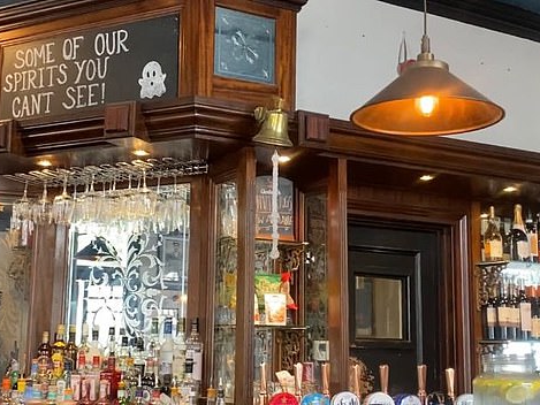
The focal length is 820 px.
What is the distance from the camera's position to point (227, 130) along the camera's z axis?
3.22 meters

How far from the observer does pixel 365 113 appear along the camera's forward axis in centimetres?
270

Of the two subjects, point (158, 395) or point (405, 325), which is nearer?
point (158, 395)

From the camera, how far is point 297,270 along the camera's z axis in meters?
3.84

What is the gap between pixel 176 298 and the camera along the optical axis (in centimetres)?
364

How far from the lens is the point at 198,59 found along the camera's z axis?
10.8 feet

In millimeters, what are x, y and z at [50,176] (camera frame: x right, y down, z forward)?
(-1023, -121, 3763)

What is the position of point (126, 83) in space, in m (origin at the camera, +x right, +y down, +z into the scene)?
(-0.61, -0.50, 3.43)

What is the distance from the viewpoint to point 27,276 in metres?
3.83

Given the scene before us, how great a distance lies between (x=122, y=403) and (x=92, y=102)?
1.28 meters

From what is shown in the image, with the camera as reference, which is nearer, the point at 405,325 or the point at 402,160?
the point at 402,160

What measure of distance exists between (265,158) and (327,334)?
2.73ft

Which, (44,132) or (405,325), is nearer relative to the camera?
(44,132)

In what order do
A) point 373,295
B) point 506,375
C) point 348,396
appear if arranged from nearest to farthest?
point 506,375, point 348,396, point 373,295

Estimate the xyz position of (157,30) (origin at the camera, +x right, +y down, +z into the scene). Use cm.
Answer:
(-47, -72, 341)

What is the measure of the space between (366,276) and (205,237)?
1111mm

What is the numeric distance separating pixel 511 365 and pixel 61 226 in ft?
8.32

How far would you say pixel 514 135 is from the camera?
15.7 feet

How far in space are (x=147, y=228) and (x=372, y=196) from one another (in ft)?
3.90

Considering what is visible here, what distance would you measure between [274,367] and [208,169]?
942mm

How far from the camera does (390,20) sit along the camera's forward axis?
4.44 meters

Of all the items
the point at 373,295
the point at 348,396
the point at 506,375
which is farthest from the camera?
the point at 373,295

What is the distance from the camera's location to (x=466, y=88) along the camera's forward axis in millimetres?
2436
